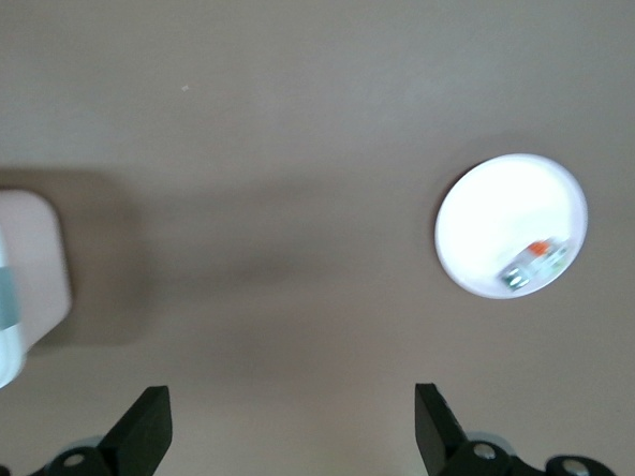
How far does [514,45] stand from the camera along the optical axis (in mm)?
484

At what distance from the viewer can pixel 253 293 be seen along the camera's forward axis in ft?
1.900

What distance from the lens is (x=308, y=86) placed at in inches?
20.01

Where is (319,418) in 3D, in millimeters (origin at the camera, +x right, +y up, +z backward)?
(3, -274, -624)

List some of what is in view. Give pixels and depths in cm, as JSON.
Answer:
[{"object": "white plate", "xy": [498, 206], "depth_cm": 52.6}]

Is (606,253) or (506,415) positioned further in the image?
(506,415)

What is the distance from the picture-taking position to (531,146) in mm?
511

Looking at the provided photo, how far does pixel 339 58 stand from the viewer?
1.636 ft

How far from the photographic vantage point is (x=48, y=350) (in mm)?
619

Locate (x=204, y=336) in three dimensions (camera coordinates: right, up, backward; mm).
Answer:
(-164, -142, -600)

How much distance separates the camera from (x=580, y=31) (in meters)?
0.477

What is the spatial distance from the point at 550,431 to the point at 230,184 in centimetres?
58.8

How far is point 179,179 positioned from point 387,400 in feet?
1.414

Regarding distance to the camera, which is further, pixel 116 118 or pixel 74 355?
pixel 74 355

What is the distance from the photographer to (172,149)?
0.536 meters

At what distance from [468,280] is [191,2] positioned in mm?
487

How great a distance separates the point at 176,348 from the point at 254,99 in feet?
1.216
